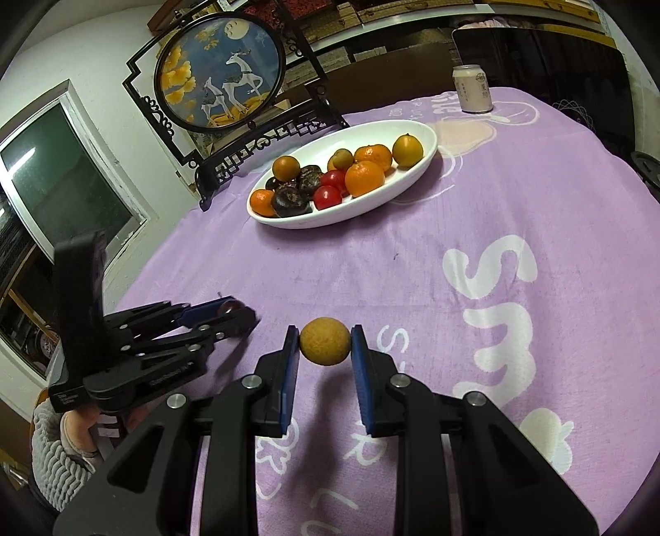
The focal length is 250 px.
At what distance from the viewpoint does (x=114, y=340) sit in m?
0.12

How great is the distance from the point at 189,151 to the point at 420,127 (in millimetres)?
1542

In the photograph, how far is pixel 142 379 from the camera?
0.10m

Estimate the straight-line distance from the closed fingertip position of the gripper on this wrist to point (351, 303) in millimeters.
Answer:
57

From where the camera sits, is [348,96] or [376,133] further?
[348,96]

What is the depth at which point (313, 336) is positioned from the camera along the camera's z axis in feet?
0.36

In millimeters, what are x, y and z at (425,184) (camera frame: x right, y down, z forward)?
(104, -88, 242)

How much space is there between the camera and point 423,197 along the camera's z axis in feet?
0.75

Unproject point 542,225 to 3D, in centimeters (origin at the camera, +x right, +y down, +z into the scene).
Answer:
(16.5, -3.3, 14.0)

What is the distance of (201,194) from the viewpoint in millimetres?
552

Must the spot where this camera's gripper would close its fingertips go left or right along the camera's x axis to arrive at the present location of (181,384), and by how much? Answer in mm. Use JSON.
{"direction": "left", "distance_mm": 85}

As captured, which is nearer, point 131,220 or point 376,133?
point 376,133

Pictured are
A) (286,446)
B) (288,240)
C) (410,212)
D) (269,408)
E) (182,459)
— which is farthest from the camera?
(288,240)

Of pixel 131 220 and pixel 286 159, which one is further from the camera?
pixel 131 220

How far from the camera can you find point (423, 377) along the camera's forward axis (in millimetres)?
123

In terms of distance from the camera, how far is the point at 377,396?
7.3cm

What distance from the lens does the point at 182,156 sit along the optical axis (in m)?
0.52

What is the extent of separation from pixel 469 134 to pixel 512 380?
325 mm

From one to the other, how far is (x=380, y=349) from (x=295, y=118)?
1.808 ft

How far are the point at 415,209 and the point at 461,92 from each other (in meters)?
0.32

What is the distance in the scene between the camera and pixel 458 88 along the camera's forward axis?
12.78 inches

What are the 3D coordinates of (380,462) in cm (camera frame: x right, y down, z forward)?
(2.7, 9.8, 9.9)

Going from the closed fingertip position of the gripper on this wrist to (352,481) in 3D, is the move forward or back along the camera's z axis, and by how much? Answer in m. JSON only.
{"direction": "back", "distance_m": 0.033}

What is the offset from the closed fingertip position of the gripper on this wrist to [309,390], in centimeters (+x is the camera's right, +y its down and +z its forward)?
(-1.2, 4.0, 1.8)

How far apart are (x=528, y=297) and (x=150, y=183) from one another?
1.60m

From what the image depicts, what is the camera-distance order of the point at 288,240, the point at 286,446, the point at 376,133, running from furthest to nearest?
1. the point at 376,133
2. the point at 288,240
3. the point at 286,446

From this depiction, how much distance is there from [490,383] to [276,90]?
615mm
